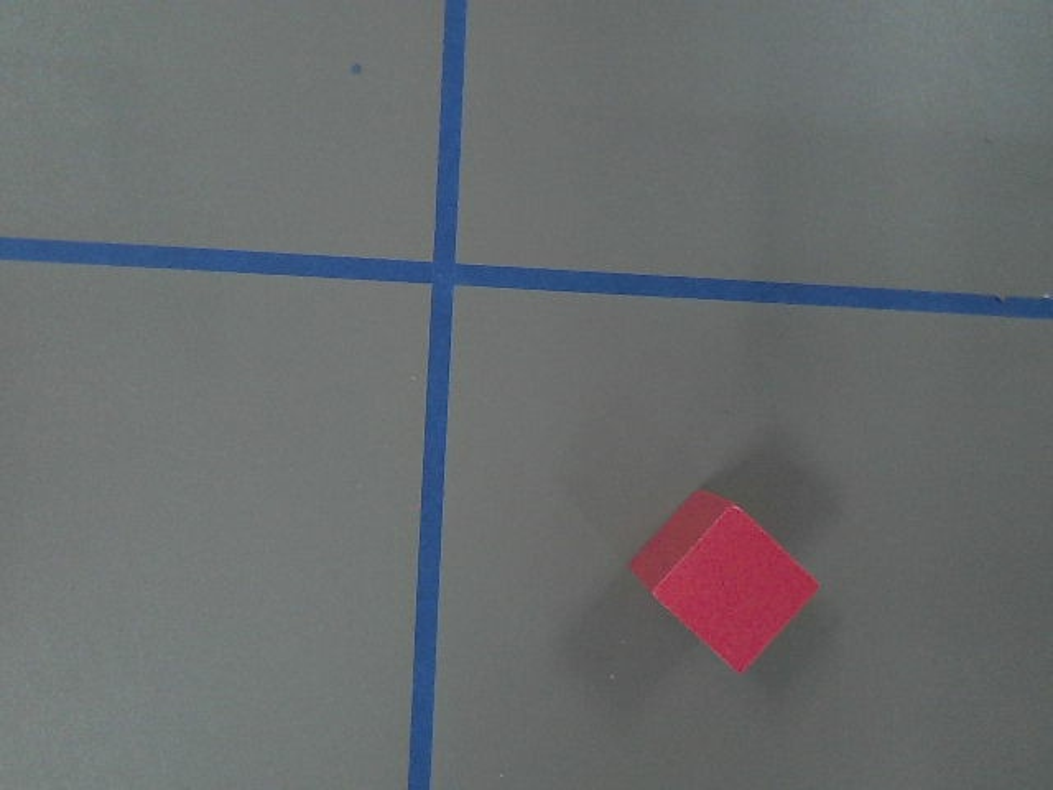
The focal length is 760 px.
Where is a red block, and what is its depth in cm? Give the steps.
Location: (711, 566)
Edge pixels: (667, 523), (780, 629)
Apparent span = √((780 − 667)² + (629 − 523)²) = 155 px
Physical span ≈ 6.3 cm
Depth = focal length × physical span ÷ apparent span = 760 × 6.3 ÷ 155 = 30.9 cm
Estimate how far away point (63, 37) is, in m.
0.335
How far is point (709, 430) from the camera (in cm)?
35.6
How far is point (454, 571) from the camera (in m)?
0.348
